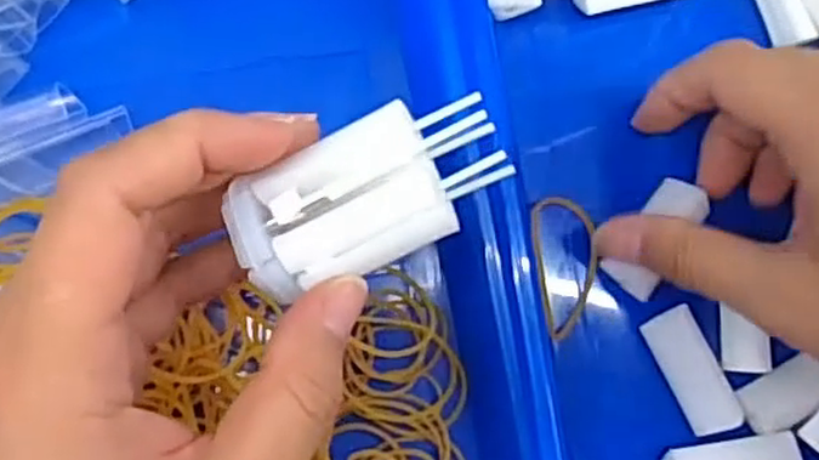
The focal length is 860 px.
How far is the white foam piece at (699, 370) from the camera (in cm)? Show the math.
Opposite edges: (661, 312), (725, 433)
Actual span ≈ 5.1 cm
Span in the image = √((725 − 661)² + (433 − 312)²) = 137 px
Depth = focal length × actual span ÷ span in the image = 860 × 5.1 ÷ 137 = 32.0 cm
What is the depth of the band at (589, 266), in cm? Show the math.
Opposite edges: (552, 196), (569, 337)
Actual span ≈ 5.4 cm
Span in the image = √((569 − 552)² + (337 − 196)²) = 142 px
Depth = focal length × actual span ÷ span in the image = 860 × 5.4 ÷ 142 = 32.7 cm
